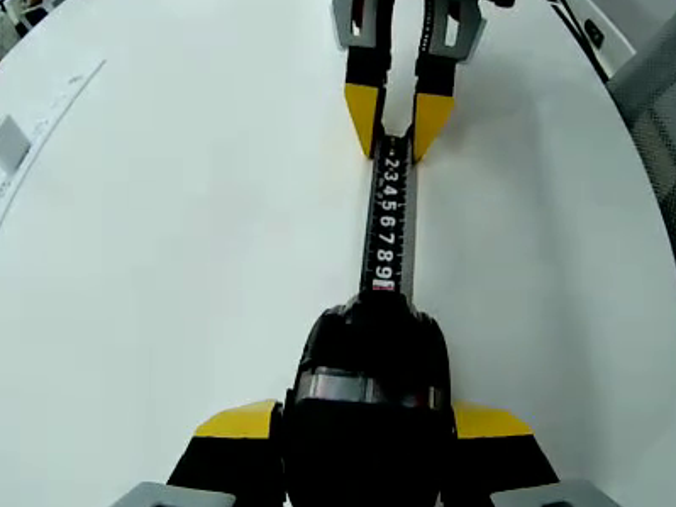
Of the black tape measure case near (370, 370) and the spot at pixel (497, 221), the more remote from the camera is the spot at pixel (497, 221).
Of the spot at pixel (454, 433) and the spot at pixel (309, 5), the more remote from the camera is the spot at pixel (309, 5).
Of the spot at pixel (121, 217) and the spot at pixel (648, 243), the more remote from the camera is the spot at pixel (121, 217).
